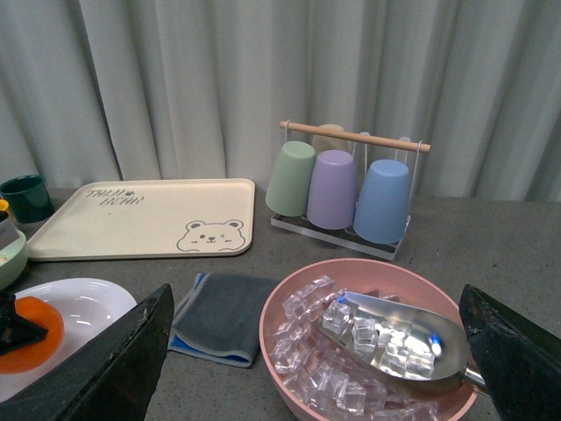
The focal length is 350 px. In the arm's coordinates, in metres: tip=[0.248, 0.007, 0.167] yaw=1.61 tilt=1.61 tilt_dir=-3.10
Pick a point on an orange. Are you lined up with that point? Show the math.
Orange: pixel (22, 360)
Where the gripper would land if it went straight down: below the picture
Error right in the picture ≈ -0.279 m
Error up in the picture ≈ 0.164 m
Picture right, in the arm's axes = (cos(yaw), sin(yaw)) = (cos(1.61), sin(1.61)) = (-0.039, 0.999)
Picture up, in the arm's axes = (-sin(yaw), cos(yaw)) = (-0.999, -0.039)
Move = error right × picture right + error up × picture up = -0.279 × (-0.039, 0.999) + 0.164 × (-0.999, -0.039) = (-0.153, -0.285) m
Target = tip + move = (0.248, 0.007) + (-0.153, -0.285) = (0.095, -0.278) m
Distance to move = √((-0.153)² + (-0.285)²) = 0.323 m
Lined up (within 0.02 m)? 0.323 ≥ 0.02, so no
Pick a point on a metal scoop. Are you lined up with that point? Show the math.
Metal scoop: pixel (436, 333)
Where the gripper would land if it went straight down: below the picture
Error right in the picture ≈ 0.129 m
Error up in the picture ≈ 0.152 m
Picture right, in the arm's axes = (cos(yaw), sin(yaw)) = (cos(1.61), sin(1.61)) = (-0.039, 0.999)
Picture up, in the arm's axes = (-sin(yaw), cos(yaw)) = (-0.999, -0.039)
Move = error right × picture right + error up × picture up = 0.129 × (-0.039, 0.999) + 0.152 × (-0.999, -0.039) = (-0.157, 0.123) m
Target = tip + move = (0.248, 0.007) + (-0.157, 0.123) = (0.091, 0.130) m
Distance to move = √((-0.157)² + 0.123²) = 0.199 m
Lined up (within 0.02 m)? 0.199 ≥ 0.02, so no
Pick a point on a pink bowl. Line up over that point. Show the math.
Pink bowl: pixel (359, 275)
Where the gripper would land if it went straight down: below the picture
Error right in the picture ≈ 0.079 m
Error up in the picture ≈ 0.252 m
Picture right, in the arm's axes = (cos(yaw), sin(yaw)) = (cos(1.61), sin(1.61)) = (-0.039, 0.999)
Picture up, in the arm's axes = (-sin(yaw), cos(yaw)) = (-0.999, -0.039)
Move = error right × picture right + error up × picture up = 0.079 × (-0.039, 0.999) + 0.252 × (-0.999, -0.039) = (-0.255, 0.069) m
Target = tip + move = (0.248, 0.007) + (-0.255, 0.069) = (-0.007, 0.076) m
Distance to move = √((-0.255)² + 0.069²) = 0.264 m
Lined up already (within 0.02 m)? 0.264 ≥ 0.02, so no
